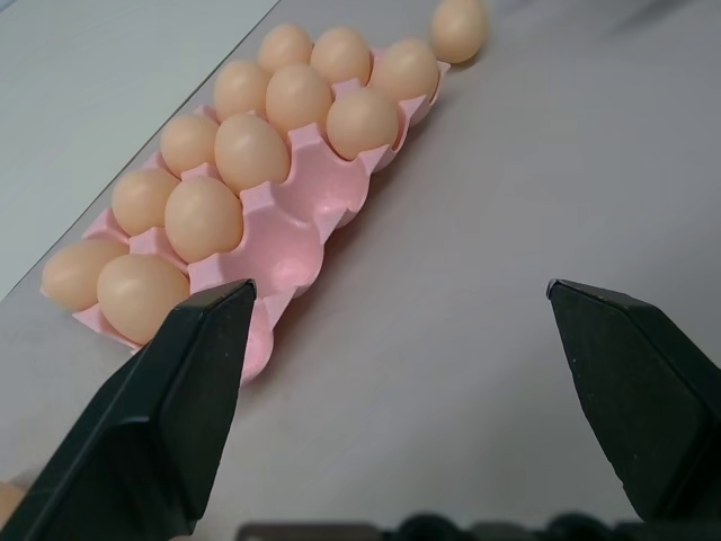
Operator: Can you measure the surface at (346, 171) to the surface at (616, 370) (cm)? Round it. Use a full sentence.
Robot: Measured point to point, the surface at (346, 171) and the surface at (616, 370) are 18 cm apart.
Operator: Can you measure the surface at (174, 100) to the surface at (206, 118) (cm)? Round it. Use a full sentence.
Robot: Measured point to point, the surface at (174, 100) and the surface at (206, 118) are 12 cm apart.
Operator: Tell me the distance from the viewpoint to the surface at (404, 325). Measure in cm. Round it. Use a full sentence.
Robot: The camera sees the surface at (404, 325) at a depth of 20 cm.
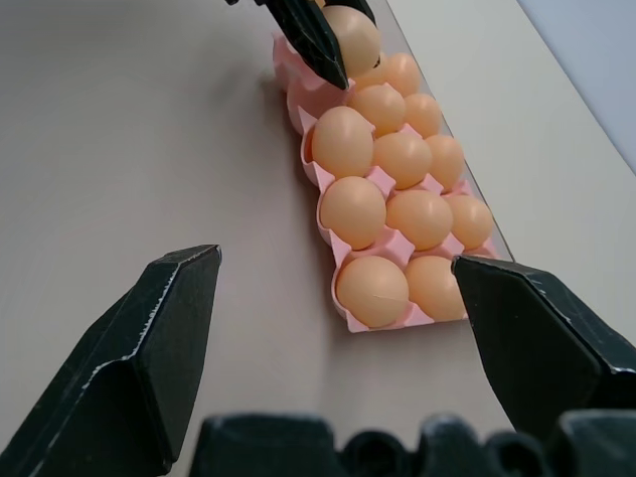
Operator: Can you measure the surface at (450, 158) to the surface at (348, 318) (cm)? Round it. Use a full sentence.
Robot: Measured point to point, the surface at (450, 158) and the surface at (348, 318) are 15 cm apart.
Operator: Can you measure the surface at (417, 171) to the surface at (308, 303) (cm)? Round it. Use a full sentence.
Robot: Measured point to point, the surface at (417, 171) and the surface at (308, 303) are 11 cm apart.
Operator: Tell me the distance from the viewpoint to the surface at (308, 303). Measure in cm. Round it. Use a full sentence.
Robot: The camera sees the surface at (308, 303) at a depth of 23 cm.
